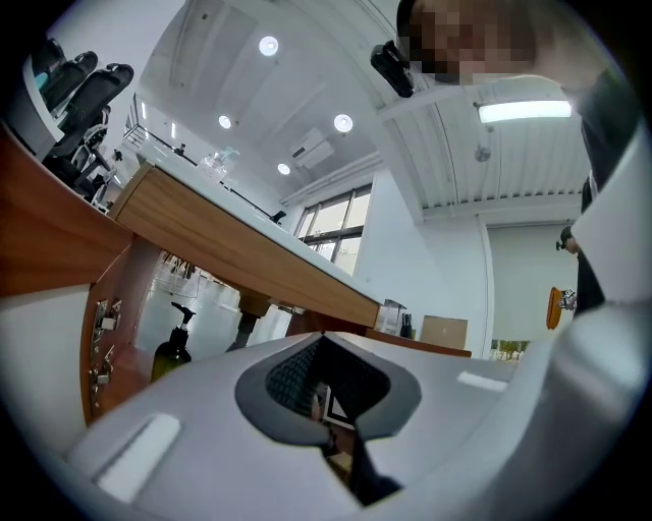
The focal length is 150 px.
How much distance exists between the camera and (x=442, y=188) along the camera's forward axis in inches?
79.17

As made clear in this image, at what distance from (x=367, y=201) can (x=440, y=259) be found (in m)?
2.865

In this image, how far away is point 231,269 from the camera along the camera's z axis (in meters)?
0.164

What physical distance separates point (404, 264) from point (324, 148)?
4.444 metres

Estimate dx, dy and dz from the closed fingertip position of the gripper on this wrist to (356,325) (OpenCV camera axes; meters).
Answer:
(0.100, 0.157, 0.332)

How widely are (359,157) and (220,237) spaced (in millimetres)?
5727

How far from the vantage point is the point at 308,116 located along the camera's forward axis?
3.794 metres

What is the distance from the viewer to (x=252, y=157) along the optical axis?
18.210 ft

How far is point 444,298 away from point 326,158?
218.43 inches

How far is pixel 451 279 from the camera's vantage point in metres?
1.862

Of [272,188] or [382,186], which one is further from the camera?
[272,188]

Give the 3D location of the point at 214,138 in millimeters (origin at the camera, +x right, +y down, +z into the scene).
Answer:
(-4400, -4902, 4620)

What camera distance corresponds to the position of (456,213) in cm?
206.0

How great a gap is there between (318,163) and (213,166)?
583.7 centimetres

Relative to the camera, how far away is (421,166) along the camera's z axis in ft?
6.022

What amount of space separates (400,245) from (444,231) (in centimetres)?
82.4

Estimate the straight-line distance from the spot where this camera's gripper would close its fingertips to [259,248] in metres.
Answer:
0.134

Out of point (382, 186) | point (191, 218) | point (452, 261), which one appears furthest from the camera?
point (382, 186)

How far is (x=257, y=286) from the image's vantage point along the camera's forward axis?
0.186 m

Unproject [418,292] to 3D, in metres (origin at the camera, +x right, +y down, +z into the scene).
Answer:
(1.523, 0.561, 2.130)

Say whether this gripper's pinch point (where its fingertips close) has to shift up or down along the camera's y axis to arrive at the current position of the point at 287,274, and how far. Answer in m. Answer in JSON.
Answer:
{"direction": "up", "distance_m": 0.028}

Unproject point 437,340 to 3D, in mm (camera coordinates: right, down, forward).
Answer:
(1588, 1141, 1635)

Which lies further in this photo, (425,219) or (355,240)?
(355,240)

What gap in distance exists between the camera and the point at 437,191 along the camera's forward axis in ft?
6.893

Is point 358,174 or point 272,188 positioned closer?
point 358,174

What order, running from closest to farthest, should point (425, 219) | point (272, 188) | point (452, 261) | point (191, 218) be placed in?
point (191, 218), point (452, 261), point (425, 219), point (272, 188)

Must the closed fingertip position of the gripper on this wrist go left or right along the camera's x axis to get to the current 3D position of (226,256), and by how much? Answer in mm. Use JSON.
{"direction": "left", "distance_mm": 116}
